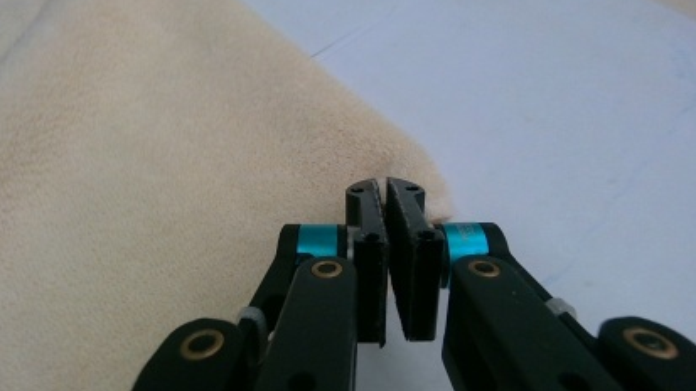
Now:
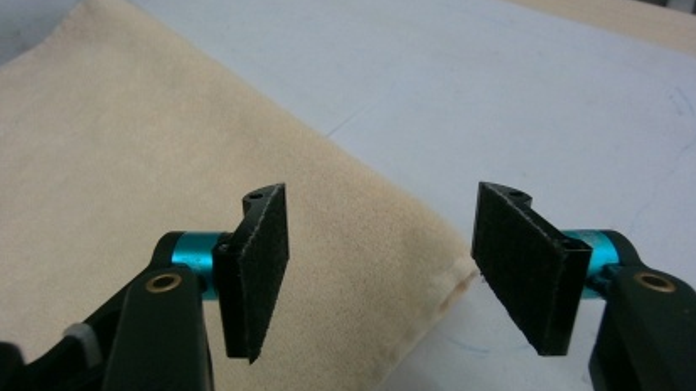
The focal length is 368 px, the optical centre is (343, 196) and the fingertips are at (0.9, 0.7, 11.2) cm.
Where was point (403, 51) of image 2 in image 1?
out of view
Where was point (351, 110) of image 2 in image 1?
[342, 31]
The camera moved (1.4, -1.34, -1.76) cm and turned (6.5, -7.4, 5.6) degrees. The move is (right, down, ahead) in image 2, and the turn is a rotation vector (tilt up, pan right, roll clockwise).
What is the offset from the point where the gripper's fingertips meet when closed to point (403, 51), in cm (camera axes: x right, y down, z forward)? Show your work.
Same point in image 1: out of view, so can't triangulate
Depth by eye ≈ 22.8 cm
Right of the camera = (x − centre x) × depth / focal length = (403 − 343) × 22.8 / 368 = 3.7 cm
Down from the camera = (y − centre y) × depth / focal length = (51 − 196) × 22.8 / 368 = -9.0 cm
Offset = (right, down, depth) − fingertips = (3.7, -9.0, 22.8) − (0.9, 0.7, 11.2) = (2.8, -9.7, 11.6) cm
Between the fingers? no
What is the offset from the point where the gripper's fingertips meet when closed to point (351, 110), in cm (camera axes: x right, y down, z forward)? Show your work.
Same point in image 1: (342, 31)
Lens distortion: small
With the camera's turn undone = (342, 31) rotated by (-6.5, 7.4, -5.6) degrees = (375, 77)
Shift in y = 77 − 110 = -33 px
Pixels from centre = 77 − 196 = -119 px
Depth = (focal length × move down − pixels from centre × move ahead) / shift = (368 × (-1.34) − (-119) × (-1.76)) / (-33) = (-493.12 − 209.44) / (-33) = -702.56 / (-33) = 21.3 cm
Right of the camera = (x − centre x) × depth / focal length = (351 − 343) × 21.3 / 368 = 0.5 cm
Down from the camera = (y − centre y) × depth / focal length = (110 − 196) × 21.3 / 368 = -5.0 cm
Offset = (right, down, depth) − fingertips = (0.5, -5.0, 21.3) − (0.9, 0.7, 11.2) = (-0.4, -5.7, 10.1) cm
Between the fingers? no
